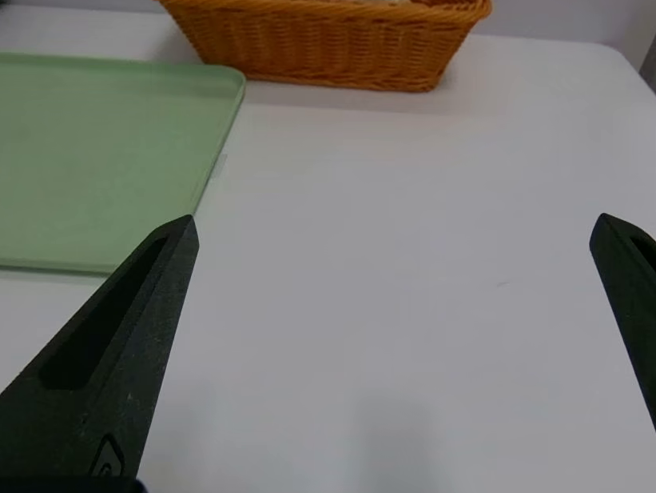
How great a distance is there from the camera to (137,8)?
0.630 metres

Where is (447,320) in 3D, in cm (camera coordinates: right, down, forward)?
(6.7, 4.1, 28.8)

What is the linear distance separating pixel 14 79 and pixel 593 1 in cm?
60.4

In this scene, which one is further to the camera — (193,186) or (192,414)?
(193,186)

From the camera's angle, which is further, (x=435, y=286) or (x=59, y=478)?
(x=435, y=286)

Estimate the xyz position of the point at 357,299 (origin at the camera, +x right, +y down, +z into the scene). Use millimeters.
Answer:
(17, 31, 298)

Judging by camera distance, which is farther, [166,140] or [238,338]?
[166,140]

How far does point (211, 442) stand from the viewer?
23.3 cm

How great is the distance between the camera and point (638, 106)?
1.597 feet

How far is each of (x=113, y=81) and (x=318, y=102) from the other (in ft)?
0.625

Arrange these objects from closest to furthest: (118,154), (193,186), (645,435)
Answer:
(645,435)
(193,186)
(118,154)

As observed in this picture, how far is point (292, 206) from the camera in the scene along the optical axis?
1.182ft

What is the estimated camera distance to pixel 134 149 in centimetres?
40.4

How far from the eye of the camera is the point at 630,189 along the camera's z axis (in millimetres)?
387

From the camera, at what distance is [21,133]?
417mm

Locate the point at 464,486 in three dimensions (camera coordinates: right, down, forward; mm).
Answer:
(59, 103, 218)

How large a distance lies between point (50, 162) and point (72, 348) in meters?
0.356

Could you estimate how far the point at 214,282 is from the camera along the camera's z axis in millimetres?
306

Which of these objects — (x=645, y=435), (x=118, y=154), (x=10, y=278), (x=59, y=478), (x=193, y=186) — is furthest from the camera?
(x=118, y=154)

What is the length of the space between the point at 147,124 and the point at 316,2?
169 millimetres

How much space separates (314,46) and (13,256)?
29.1 cm

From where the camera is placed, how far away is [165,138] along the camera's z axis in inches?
16.41

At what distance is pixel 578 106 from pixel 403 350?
1.141 feet
